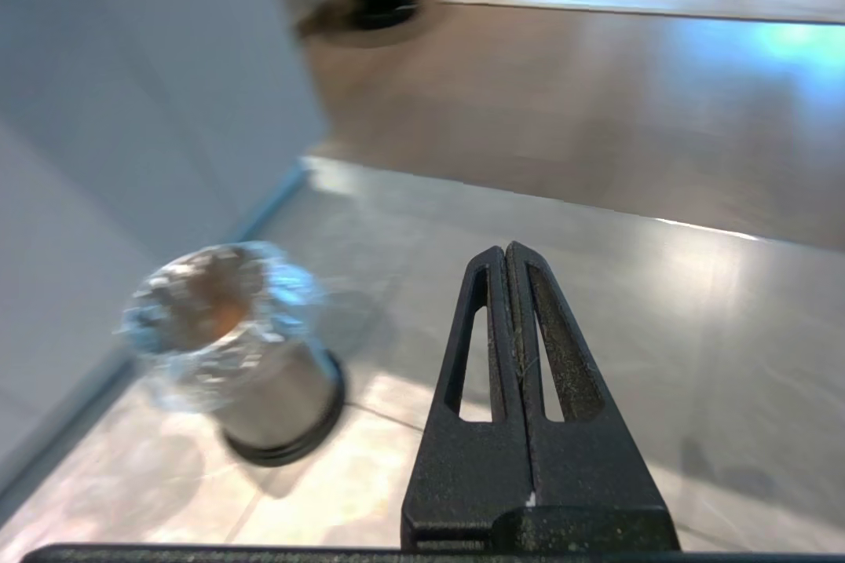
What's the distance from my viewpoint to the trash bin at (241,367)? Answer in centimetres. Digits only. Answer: 60
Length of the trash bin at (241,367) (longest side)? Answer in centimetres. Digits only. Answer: 35
